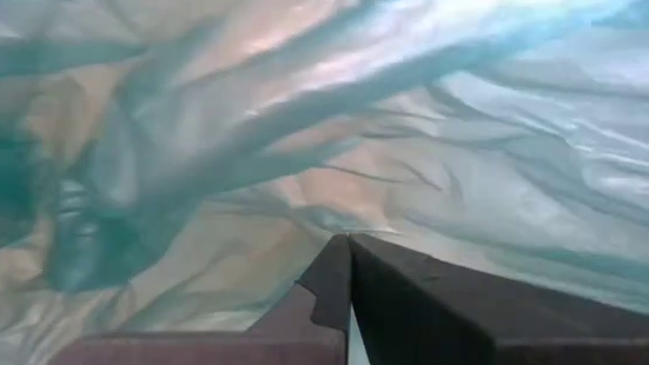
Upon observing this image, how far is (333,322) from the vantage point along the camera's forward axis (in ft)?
0.201

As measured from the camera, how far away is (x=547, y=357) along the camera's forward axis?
1.35 inches

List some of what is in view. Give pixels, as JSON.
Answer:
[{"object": "teal-green film", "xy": [284, 204]}]

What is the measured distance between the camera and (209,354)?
0.035m

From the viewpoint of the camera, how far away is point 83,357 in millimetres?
35

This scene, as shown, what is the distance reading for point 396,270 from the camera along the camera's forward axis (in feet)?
0.235

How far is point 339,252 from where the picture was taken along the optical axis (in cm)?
9.2

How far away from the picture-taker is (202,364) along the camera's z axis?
3.5 cm
